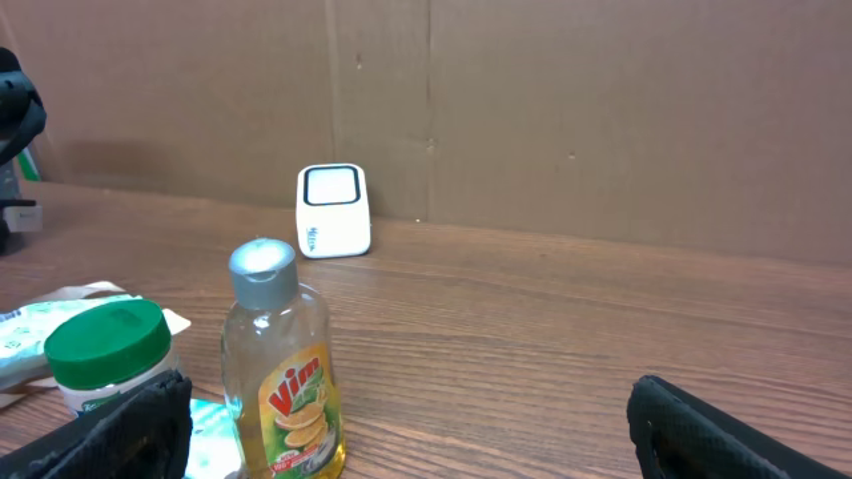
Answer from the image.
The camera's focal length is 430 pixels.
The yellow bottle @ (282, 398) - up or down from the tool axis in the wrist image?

Down.

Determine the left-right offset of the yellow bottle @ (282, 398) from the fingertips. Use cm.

Left: 7.4 centimeters.

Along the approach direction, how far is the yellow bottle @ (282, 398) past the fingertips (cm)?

9.9 centimeters.

